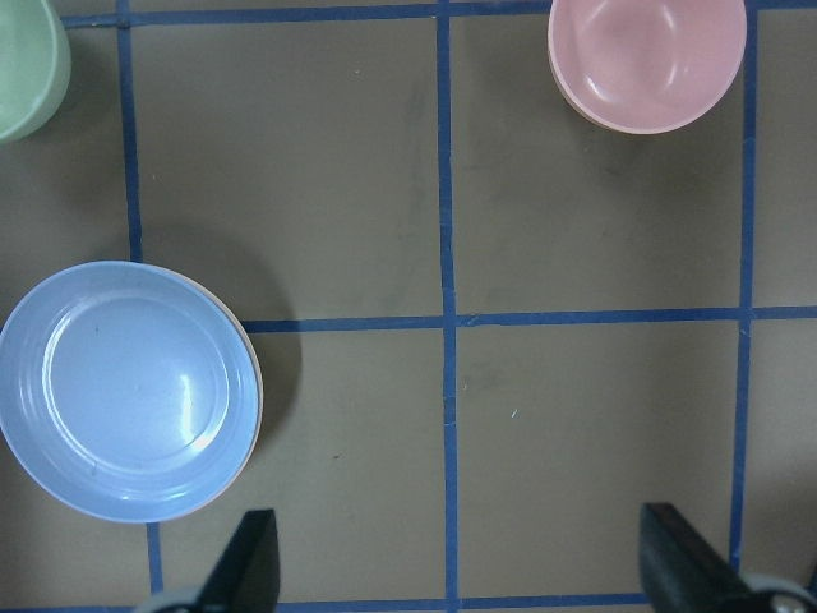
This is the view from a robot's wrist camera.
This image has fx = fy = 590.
In a straight line, how far is the blue plate located at [132, 376] from the fingertips? Roughly is fine. Reply in plain English.
Answer: approx 391 millimeters
Does the pink plate located at [642, 67] appear on the left or right relative to the tool tip? Reply in plain English.
Answer: Right!
remaining end effector advance to the pink plate located at [642, 67]? Roughly is fine. Reply in plain English.
Answer: 315 millimeters forward.
In its own camera frame, must the tool tip rise or drop to point straight at the pink plate located at [642, 67]? Reply in plain English.
Answer: The gripper should go up.
